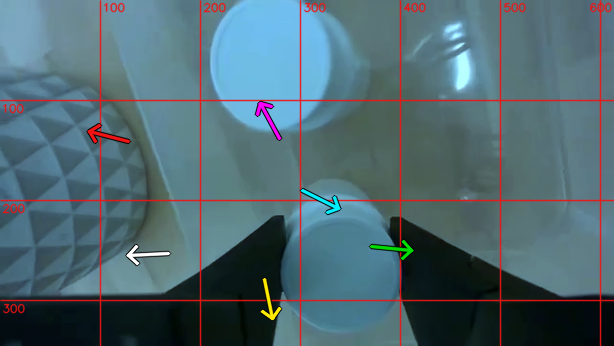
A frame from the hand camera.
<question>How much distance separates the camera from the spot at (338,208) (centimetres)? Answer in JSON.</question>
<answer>{"estimate_cm": 9.2}</answer>
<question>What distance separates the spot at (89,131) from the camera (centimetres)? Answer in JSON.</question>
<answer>{"estimate_cm": 16.1}</answer>
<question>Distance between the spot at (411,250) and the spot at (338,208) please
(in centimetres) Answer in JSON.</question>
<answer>{"estimate_cm": 2.3}</answer>
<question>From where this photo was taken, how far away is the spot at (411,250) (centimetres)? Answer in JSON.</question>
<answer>{"estimate_cm": 8.6}</answer>
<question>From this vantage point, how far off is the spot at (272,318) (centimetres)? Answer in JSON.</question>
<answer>{"estimate_cm": 8.4}</answer>
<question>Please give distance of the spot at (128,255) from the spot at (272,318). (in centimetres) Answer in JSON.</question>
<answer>{"estimate_cm": 17.5}</answer>
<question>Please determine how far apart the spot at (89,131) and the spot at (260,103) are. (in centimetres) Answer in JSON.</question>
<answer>{"estimate_cm": 12.8}</answer>
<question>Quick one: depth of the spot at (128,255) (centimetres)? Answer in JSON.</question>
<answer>{"estimate_cm": 21.4}</answer>
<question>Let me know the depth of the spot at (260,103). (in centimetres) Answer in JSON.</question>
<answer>{"estimate_cm": 8.3}</answer>
